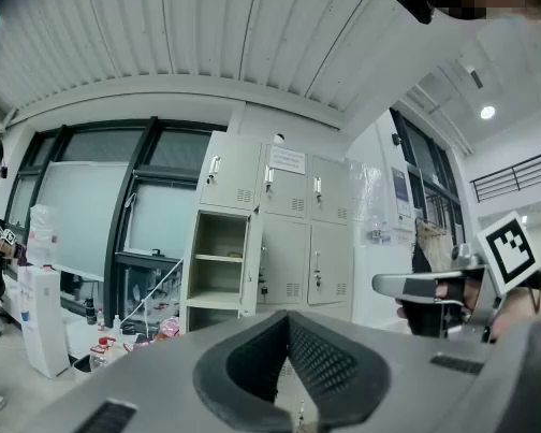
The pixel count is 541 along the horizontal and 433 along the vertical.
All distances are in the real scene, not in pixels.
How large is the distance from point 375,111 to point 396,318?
1.89 m

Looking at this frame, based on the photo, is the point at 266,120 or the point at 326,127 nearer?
the point at 266,120

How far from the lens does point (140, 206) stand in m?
1.39

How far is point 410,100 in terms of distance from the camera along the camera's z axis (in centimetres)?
283.6

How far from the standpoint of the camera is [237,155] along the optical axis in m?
0.88

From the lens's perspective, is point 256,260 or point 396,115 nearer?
point 256,260

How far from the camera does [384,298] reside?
31.92 inches

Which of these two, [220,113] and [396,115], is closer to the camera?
[220,113]

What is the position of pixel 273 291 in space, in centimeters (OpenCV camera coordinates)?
(0.9, 36.3, 73.5)

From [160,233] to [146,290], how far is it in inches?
24.84

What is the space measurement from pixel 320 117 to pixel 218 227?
158.7 cm

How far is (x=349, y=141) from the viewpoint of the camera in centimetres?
175.8

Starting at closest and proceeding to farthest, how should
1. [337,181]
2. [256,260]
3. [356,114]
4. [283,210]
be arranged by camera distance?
1. [256,260]
2. [283,210]
3. [337,181]
4. [356,114]

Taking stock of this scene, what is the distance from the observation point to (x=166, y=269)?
125.8cm

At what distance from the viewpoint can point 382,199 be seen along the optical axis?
45.04 inches

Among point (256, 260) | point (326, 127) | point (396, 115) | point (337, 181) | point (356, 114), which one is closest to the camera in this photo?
point (256, 260)

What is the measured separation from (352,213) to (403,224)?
4.252ft

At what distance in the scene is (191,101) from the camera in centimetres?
145.2

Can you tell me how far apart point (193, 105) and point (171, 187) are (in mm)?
896

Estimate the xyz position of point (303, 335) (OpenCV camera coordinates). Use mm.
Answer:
(19, 71, 81)

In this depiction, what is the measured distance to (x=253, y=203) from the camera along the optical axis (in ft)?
2.72

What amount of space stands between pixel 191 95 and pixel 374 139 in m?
2.30

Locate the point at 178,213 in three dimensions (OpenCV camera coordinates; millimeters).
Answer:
(-876, -41, 1463)
